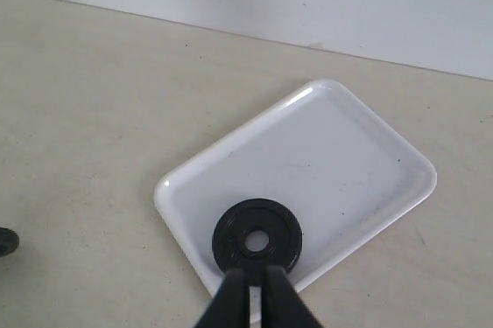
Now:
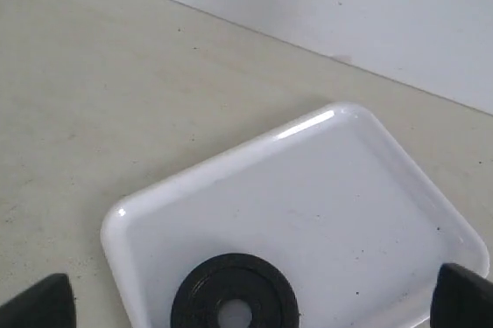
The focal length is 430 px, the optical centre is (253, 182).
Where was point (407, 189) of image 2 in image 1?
[374, 136]
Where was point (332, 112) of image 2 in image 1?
[311, 88]
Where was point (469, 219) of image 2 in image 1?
[422, 150]
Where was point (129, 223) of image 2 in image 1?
[173, 191]
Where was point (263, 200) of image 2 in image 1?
[267, 161]
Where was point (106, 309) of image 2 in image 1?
[166, 250]
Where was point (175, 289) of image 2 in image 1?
[212, 230]
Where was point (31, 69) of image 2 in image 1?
[80, 93]
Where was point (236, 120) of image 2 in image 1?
[240, 106]
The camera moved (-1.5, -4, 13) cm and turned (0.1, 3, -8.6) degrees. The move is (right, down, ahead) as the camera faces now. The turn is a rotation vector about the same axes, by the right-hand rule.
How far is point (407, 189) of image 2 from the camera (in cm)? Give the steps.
Match in image 1: (374, 136)
Lens distortion: small
Without the rotation = (374, 136) rotated by (-0.1, -3, 8.6) degrees = (355, 154)
Parallax in x = 355 − 407 = -52 px
Pixels from centre = 355 − 253 = 102 px
Depth = (focal length × move right − pixels from centre × move ahead) ÷ parallax = (430 × (-1.5) − 102 × 13) ÷ (-52) = (-645 − 1326) ÷ (-52) = -1971 ÷ (-52) = 37.9 cm
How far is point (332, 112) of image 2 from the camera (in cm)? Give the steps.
Match in image 1: (311, 88)
Lens distortion: small
Without the rotation = (311, 88) rotated by (-0.1, -3, 8.6) degrees = (302, 97)
Parallax in x = 302 − 332 = -30 px
Pixels from centre = 302 − 253 = 49 px
Depth = (focal length × move right − pixels from centre × move ahead) ÷ parallax = (430 × (-1.5) − 49 × 13) ÷ (-30) = (-645 − 637) ÷ (-30) = -1282 ÷ (-30) = 42.7 cm
